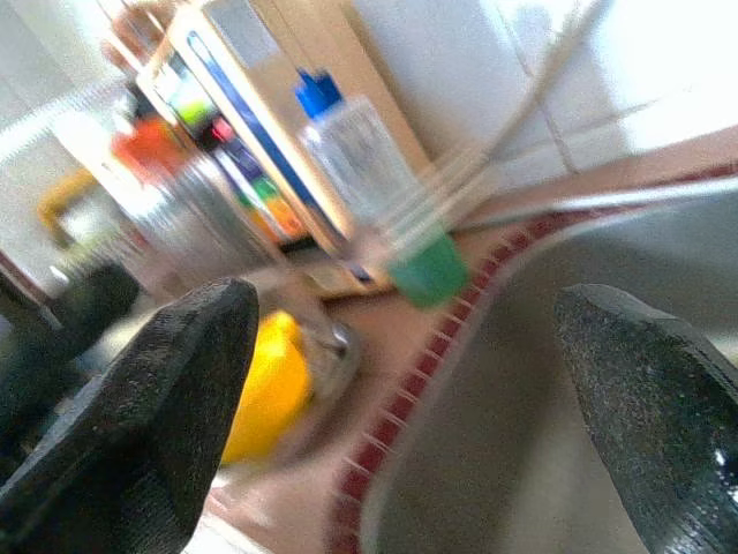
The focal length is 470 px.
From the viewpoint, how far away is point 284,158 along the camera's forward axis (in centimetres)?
37.5

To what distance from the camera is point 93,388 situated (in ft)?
0.203

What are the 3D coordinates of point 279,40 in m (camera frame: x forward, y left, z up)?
(0.364, 0.069, 0.182)

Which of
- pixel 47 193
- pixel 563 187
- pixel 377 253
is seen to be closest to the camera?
pixel 377 253

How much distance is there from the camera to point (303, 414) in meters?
0.317

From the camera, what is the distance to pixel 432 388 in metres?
0.314

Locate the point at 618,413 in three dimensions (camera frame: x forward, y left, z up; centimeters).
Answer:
(7.6, -4.2, -2.4)

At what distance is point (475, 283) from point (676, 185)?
158mm

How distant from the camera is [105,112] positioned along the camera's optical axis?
0.498m

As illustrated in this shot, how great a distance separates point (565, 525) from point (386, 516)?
15.4 cm

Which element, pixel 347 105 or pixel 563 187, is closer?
pixel 347 105

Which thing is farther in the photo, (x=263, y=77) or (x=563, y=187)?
(x=563, y=187)

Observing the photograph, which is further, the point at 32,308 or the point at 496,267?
the point at 496,267

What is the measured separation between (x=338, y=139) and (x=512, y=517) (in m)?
0.299

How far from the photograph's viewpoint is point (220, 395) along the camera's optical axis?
7.8 cm

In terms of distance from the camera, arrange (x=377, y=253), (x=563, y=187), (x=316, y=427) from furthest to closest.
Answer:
(x=563, y=187)
(x=377, y=253)
(x=316, y=427)

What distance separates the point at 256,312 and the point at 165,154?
0.356 meters

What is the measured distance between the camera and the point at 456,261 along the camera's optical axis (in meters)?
0.374

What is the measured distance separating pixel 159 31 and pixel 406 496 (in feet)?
1.546

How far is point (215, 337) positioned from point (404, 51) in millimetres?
447

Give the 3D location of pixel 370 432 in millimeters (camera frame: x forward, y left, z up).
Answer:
(291, -3, -101)

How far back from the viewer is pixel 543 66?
0.391m

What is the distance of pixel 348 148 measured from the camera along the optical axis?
0.327m
